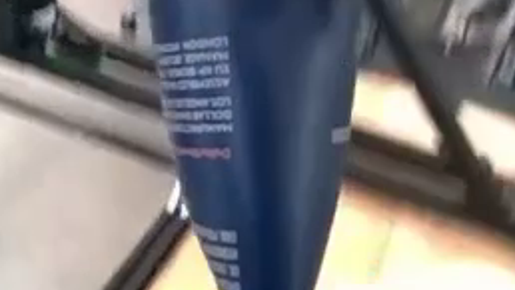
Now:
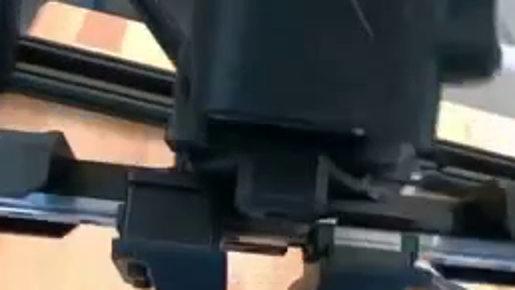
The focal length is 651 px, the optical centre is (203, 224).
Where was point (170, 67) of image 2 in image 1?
[435, 133]
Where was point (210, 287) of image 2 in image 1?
moved
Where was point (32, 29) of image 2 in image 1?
hidden
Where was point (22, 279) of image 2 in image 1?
out of view
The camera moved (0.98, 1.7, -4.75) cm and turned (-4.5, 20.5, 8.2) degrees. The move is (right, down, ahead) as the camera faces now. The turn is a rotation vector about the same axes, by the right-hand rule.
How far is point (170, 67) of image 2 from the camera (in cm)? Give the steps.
Match in image 1: (435, 133)
Lens distortion: small
With the camera's turn undone = (435, 133) rotated by (4.5, -20.5, -8.2) degrees = (177, 72)
Disparity in x = 177 - 170 = 7 px, too small to triangulate
Estimated depth ≈ 67.9 cm
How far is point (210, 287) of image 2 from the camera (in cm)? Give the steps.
Match in image 1: it moved, so can't triangulate
Estimated depth ≈ 16.7 cm
